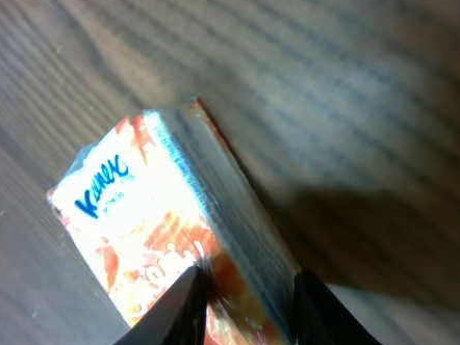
Relative to where the gripper currently aims, the packet lies 0.025 metres to the left and 0.022 metres up.
The estimated depth of the packet from the camera is 0.091 metres.
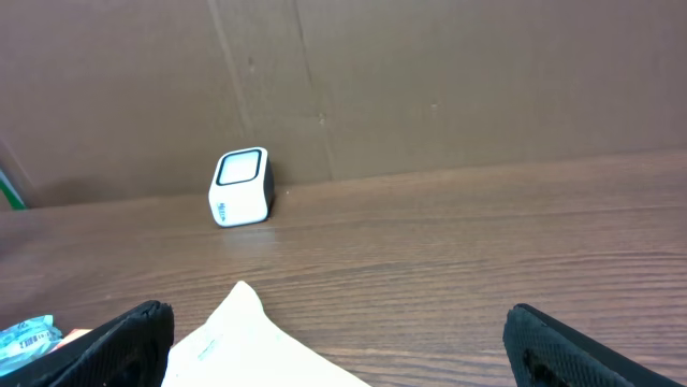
Relative to where the gripper currently aims, the teal packet lies 0.326 metres to the left and 0.217 metres down.
The estimated depth of the teal packet from the camera is 0.361 metres.
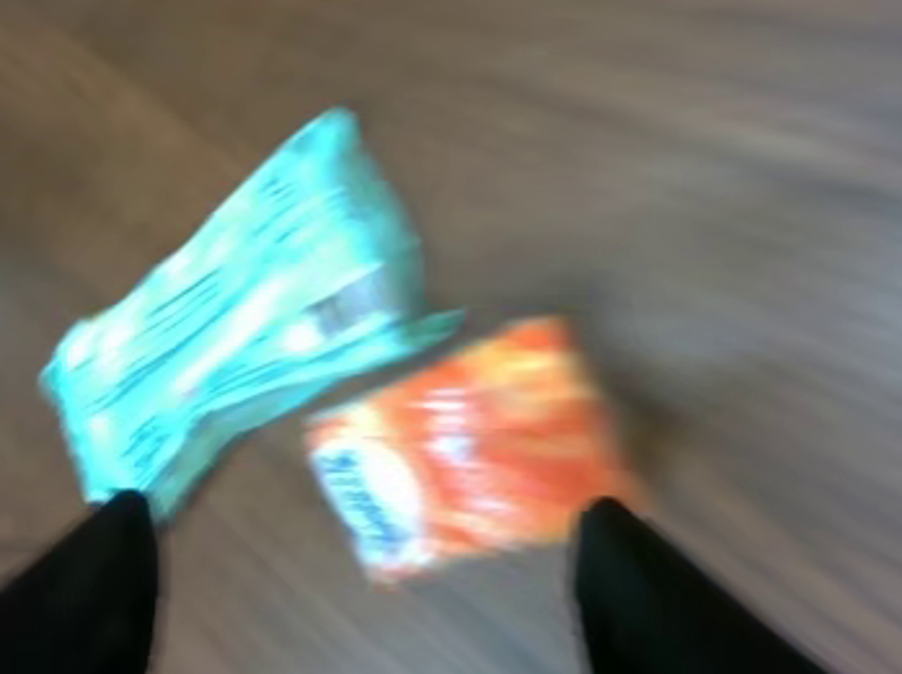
The estimated depth of the packet at <466, 460> from the camera is 0.209 metres.
